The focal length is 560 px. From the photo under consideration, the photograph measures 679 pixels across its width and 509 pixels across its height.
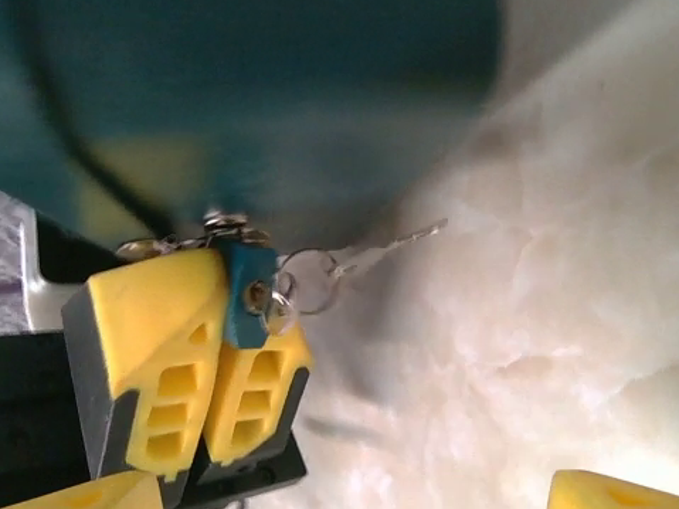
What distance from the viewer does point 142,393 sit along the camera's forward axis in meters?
0.130

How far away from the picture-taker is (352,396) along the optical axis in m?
0.239

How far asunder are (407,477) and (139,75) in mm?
171

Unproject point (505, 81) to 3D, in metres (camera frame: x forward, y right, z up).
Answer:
(0.140, 0.041, 0.043)

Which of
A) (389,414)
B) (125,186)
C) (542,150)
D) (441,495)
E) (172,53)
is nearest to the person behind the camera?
(172,53)

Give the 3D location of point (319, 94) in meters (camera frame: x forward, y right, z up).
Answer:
(0.079, -0.003, 0.022)

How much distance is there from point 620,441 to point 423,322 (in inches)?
3.06

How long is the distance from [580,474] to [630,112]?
0.228 ft

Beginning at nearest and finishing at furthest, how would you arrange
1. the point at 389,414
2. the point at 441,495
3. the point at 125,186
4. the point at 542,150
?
the point at 125,186, the point at 542,150, the point at 441,495, the point at 389,414

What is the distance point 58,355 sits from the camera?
17.8cm

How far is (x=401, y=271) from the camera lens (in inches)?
7.62

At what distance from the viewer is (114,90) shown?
73 mm

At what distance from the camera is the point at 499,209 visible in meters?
0.145

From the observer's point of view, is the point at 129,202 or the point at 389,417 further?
the point at 389,417

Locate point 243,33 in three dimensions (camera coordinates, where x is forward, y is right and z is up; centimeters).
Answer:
(7.2, -1.2, 2.8)

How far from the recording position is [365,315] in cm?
22.2

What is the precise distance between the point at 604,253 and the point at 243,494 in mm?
134

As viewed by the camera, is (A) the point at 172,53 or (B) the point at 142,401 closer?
(A) the point at 172,53

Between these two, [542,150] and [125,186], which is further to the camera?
[542,150]

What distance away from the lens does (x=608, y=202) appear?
11.4 cm

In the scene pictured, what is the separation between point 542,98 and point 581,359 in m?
0.060

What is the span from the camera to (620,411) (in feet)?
0.375

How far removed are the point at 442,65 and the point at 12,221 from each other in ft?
2.463
